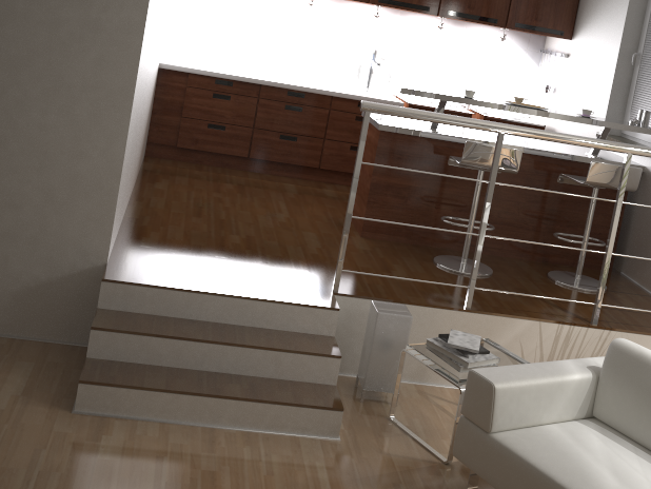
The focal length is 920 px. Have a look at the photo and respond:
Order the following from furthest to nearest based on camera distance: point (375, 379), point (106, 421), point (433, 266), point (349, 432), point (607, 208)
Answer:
point (607, 208)
point (433, 266)
point (375, 379)
point (349, 432)
point (106, 421)

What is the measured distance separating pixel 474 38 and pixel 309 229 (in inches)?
124

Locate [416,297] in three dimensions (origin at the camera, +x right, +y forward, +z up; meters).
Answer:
(0.51, 5.28, -0.29)

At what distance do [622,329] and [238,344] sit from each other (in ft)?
7.41

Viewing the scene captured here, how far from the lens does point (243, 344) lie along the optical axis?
4.59m

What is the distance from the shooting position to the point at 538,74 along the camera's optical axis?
8485 millimetres

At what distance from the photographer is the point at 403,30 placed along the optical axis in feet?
27.3

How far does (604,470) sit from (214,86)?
4.89 m

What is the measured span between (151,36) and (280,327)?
1.89 metres

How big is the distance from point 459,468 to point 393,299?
104 centimetres

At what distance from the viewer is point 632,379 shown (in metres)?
4.10

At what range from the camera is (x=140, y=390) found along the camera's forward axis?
4.31 meters

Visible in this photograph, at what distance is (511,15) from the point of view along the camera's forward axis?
779 centimetres

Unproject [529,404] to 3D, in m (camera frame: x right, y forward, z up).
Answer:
(0.85, 4.02, -0.65)

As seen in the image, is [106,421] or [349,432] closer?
[106,421]

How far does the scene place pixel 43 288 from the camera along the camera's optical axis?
489 centimetres

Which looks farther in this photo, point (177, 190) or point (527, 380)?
point (177, 190)

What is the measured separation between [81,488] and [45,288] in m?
1.44

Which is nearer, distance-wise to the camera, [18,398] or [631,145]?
[18,398]

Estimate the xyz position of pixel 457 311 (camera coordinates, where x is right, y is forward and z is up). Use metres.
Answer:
(0.73, 5.23, -0.36)

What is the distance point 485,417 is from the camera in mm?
3938

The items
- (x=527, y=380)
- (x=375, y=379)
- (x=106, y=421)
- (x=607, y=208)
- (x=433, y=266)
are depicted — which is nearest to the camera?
(x=527, y=380)

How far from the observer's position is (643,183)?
6.51m
